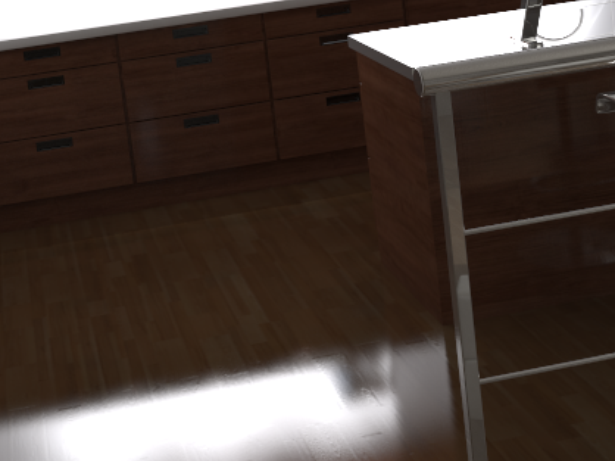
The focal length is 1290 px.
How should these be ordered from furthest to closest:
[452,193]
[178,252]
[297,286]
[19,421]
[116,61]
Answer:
[116,61]
[178,252]
[297,286]
[19,421]
[452,193]

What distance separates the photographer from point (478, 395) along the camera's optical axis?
8.63 feet

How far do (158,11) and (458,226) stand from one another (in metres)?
3.15

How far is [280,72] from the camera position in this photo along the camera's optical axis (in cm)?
540

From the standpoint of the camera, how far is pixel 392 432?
3.40 meters

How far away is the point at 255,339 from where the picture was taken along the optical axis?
4035 millimetres

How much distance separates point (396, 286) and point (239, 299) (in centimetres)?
52

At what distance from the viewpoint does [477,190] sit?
3.91 meters

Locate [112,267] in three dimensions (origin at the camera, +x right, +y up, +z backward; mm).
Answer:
(-715, -133, -4797)

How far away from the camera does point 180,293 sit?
447 cm

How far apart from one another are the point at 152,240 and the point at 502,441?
208 cm

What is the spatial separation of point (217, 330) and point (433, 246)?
2.40 ft

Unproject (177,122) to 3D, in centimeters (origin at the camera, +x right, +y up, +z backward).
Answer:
(-54, 44, -536)

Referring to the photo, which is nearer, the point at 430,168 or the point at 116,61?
the point at 430,168

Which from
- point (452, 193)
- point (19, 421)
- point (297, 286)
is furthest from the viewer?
point (297, 286)

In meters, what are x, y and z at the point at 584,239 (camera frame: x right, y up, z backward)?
(0.83, -0.02, -4.03)

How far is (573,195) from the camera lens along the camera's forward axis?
399 cm

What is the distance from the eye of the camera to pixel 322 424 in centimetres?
347

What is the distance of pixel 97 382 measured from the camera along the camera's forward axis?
3.85 meters

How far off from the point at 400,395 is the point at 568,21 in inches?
54.2

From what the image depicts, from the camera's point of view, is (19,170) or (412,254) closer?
(412,254)

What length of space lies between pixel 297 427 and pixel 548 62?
1377mm

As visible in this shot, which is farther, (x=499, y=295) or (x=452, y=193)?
(x=499, y=295)
